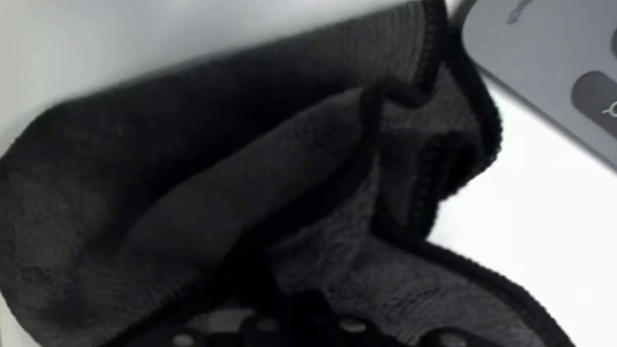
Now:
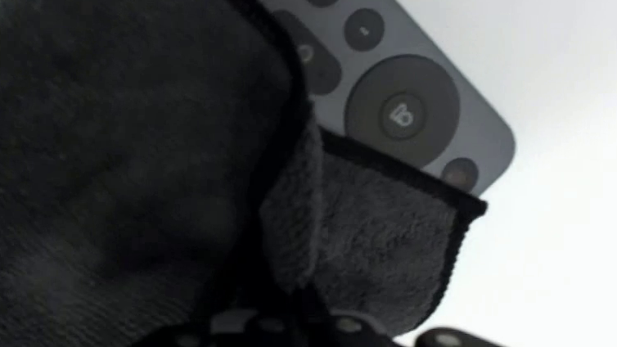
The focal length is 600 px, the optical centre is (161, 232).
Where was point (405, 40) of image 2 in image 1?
out of view
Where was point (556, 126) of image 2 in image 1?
out of view
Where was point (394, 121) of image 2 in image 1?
out of view
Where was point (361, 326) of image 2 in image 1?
on the gripper
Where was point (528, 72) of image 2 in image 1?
out of view
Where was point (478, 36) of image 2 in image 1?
out of view
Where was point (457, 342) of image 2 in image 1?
on the gripper
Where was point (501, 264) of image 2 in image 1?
out of view
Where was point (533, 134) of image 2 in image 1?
out of view
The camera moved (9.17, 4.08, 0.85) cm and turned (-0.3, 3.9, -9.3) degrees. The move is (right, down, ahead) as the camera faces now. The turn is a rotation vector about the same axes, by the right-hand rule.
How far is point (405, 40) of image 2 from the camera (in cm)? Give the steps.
In image 1: out of view, so can't triangulate
Estimated depth ≈ 19.6 cm
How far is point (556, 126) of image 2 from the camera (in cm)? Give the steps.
In image 1: out of view, so can't triangulate
Estimated depth ≈ 21.2 cm
